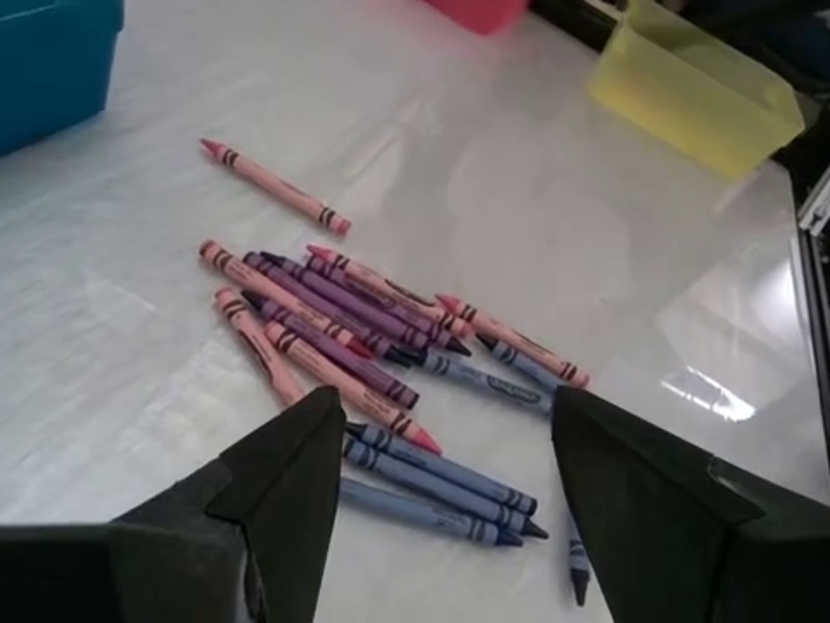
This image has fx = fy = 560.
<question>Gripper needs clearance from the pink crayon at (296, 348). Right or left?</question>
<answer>right</answer>
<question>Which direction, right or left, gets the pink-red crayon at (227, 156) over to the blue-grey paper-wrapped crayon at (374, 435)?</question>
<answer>right</answer>
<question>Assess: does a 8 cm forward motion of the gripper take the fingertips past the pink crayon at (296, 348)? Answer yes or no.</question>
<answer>no</answer>
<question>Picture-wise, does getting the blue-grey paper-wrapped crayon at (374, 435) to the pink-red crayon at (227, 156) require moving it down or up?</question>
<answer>up</answer>
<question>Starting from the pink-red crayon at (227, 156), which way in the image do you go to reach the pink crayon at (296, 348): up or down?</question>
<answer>down</answer>
